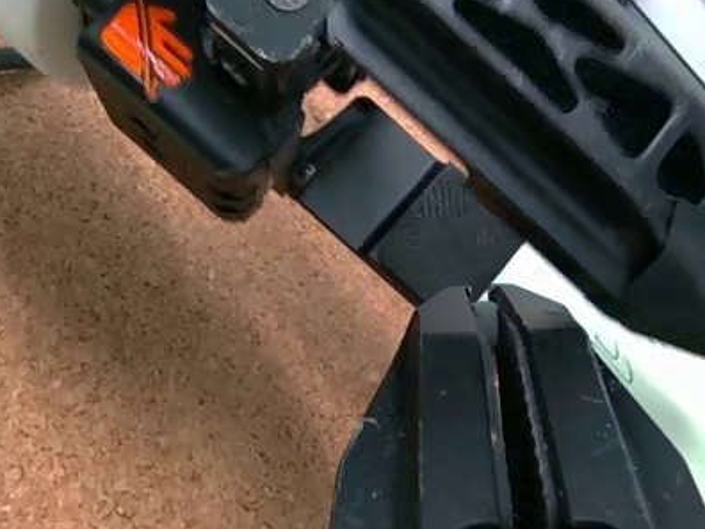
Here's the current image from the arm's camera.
**Give me the range from the camera to pixel column 162, row 234. Report lengths in mm.**
From where the picture was taken, pixel column 162, row 234 is about 179 millimeters away.

**Give me the direct distance from pixel column 278, row 260 to pixel column 41, row 196. Report lengths in mm.**
distance from pixel column 278, row 260 to pixel column 41, row 196 is roughly 60 millimeters

**Say the depth of pixel column 41, row 196. Report lengths in mm.**
Pixel column 41, row 196 lies at roughly 168 millimeters from the camera.

**So which is further, pixel column 461, row 444 or pixel column 186, row 487?**
Ranking pixel column 461, row 444 and pixel column 186, row 487 by depth, the farther comes out as pixel column 186, row 487.

**How far is pixel column 278, row 260 from me, looking through this camera (mm)?**
The estimated depth of pixel column 278, row 260 from the camera is 193 millimeters.

**Which of pixel column 216, row 11 and pixel column 223, row 298 is the camera farther from?**
Between pixel column 216, row 11 and pixel column 223, row 298, the more distant from the lens is pixel column 223, row 298.

**Estimate the distance that separates pixel column 216, row 11 and pixel column 461, row 444. Report lengths in mm.**
Measured in 3D, the distance from pixel column 216, row 11 to pixel column 461, row 444 is 59 millimeters.

